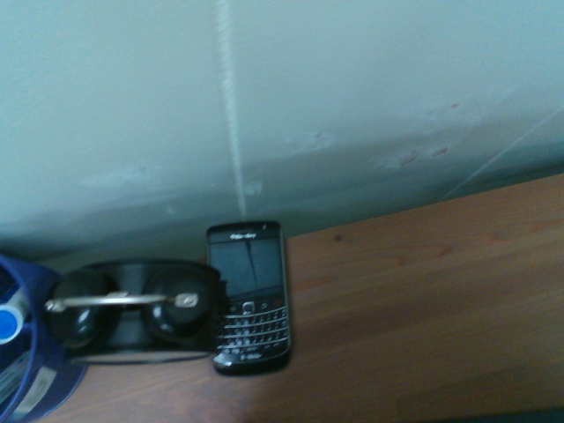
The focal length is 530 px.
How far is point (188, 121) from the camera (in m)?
0.247
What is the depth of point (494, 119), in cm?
36.1
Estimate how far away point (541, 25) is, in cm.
24.6
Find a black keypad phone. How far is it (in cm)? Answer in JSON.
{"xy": [248, 295], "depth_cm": 38.9}
